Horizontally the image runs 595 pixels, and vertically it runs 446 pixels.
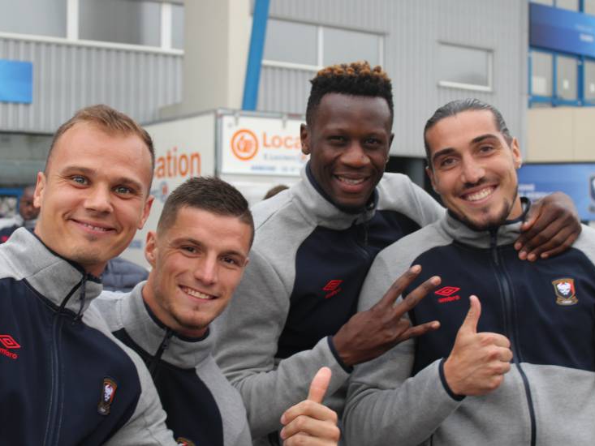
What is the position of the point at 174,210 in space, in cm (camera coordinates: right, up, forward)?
(-43, 4, 273)

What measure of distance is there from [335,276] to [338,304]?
0.11m

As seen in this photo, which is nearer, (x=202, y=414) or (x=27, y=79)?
(x=202, y=414)

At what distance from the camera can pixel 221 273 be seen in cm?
261

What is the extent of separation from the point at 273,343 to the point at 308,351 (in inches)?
11.3

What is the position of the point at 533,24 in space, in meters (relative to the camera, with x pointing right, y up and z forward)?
(7.12, 5.99, 23.46)

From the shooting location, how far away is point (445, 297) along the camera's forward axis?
9.14ft

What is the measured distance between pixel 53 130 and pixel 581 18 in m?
17.2

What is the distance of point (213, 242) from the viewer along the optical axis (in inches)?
104

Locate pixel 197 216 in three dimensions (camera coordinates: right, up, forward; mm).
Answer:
(-342, 24, 2679)

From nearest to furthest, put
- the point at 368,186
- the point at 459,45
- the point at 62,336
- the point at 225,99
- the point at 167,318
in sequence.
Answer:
the point at 62,336 < the point at 167,318 < the point at 368,186 < the point at 225,99 < the point at 459,45

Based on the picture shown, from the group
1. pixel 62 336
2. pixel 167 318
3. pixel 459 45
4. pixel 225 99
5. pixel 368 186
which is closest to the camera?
pixel 62 336

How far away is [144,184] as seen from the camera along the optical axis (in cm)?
240

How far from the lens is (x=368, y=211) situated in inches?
126

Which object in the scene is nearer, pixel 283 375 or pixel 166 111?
pixel 283 375

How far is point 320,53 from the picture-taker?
1864cm

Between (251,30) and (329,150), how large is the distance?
1088 centimetres

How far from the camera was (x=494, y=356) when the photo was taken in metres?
2.40

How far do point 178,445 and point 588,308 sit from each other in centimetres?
146

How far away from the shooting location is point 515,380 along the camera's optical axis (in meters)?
2.59

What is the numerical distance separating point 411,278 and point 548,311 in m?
0.50

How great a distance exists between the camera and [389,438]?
8.58 feet

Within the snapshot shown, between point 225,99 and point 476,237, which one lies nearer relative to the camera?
point 476,237
